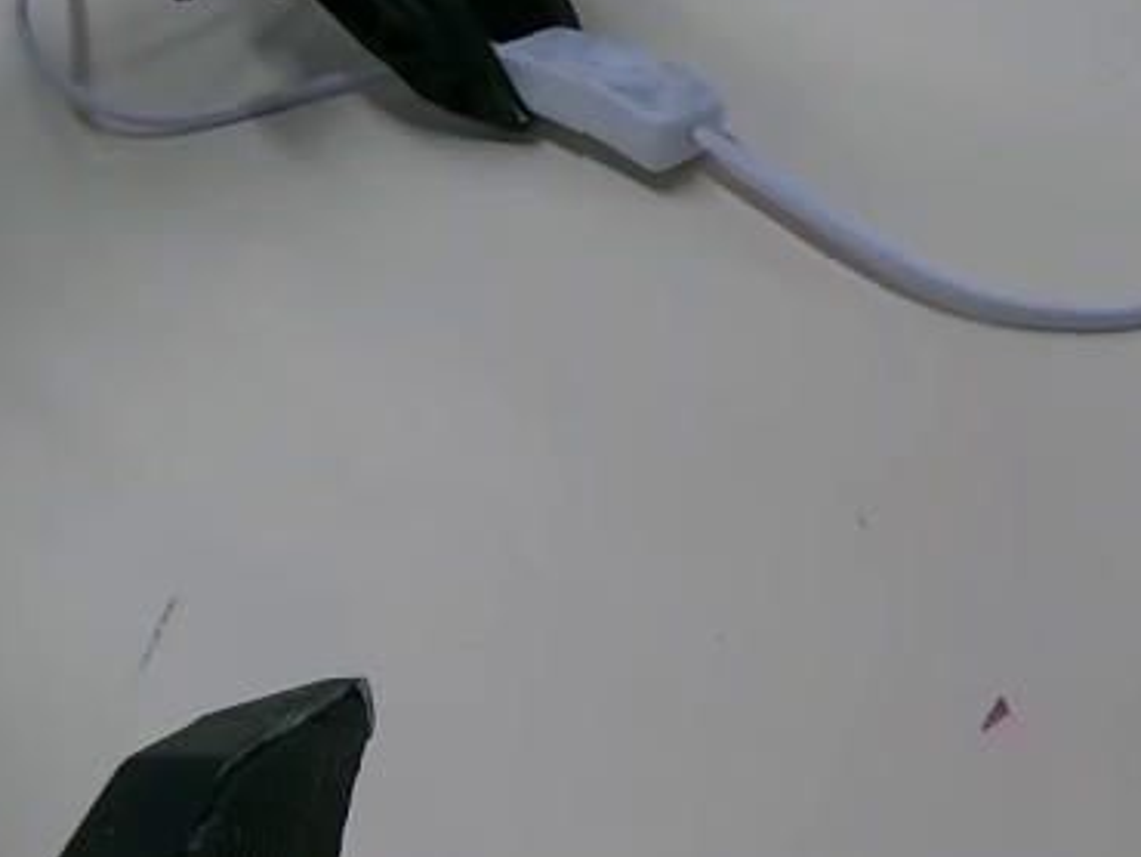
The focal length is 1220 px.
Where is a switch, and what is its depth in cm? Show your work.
Position in the image: (612, 87)
Edge pixels: (586, 137), (632, 46)
Size in the image = sqrt((632 - 586)**2 + (137 - 46)**2) = 102 px
Physical size ~ 2.6 cm
Distance = focal length * physical size / size in the image = 1220 * 2.6 / 102 = 31.1 cm
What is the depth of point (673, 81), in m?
0.292
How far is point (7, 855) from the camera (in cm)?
20.6
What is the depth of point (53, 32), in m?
0.353
